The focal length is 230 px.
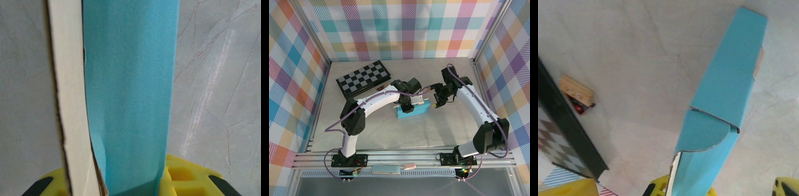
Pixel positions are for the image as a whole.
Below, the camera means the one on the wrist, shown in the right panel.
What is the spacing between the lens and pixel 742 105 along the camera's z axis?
122mm

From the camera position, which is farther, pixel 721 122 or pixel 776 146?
pixel 776 146

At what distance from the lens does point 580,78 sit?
0.393m

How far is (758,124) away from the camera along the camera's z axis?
27.8cm

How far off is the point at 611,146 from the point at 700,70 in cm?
32.6

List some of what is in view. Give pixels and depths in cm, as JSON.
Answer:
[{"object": "small wooden block", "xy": [576, 91], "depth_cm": 39.8}]

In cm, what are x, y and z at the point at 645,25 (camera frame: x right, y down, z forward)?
(-2.5, -8.1, 26.1)

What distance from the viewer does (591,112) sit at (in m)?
0.455

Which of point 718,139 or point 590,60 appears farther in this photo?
point 590,60

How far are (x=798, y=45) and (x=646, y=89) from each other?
202 millimetres

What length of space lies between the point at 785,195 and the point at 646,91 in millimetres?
271

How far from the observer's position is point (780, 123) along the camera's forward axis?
0.860 feet

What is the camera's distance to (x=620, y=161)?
54.8 centimetres

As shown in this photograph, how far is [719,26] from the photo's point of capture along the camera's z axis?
0.221 meters

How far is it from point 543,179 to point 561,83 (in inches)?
20.61

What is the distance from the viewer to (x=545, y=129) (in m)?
0.507

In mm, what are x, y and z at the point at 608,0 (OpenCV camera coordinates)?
(-67, -109, 263)

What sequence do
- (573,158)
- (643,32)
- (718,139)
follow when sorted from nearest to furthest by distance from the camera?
(718,139) → (643,32) → (573,158)
